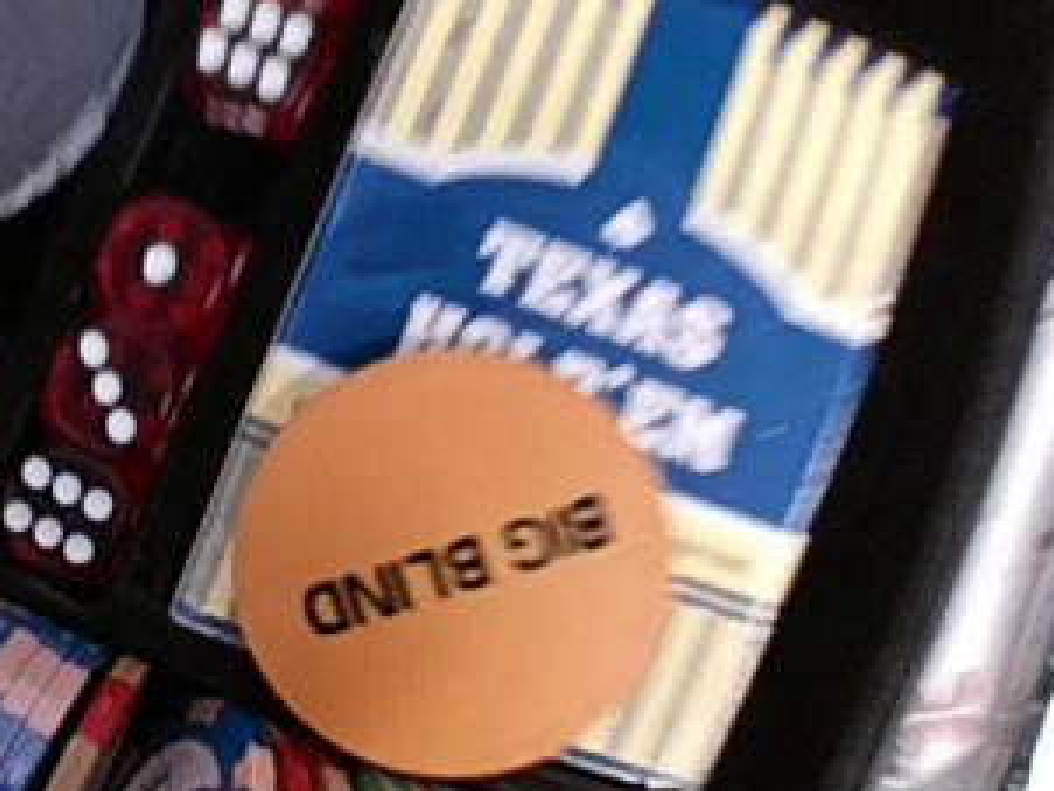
- Verify: width of the orange disc > 0.1m?
Options: Yes | No
- No
- Tell me how far into the scene the orange disc sits, measured from the camera.
Options: 0.037m | 0.229m | 0.068m | 0.125m
- 0.125m
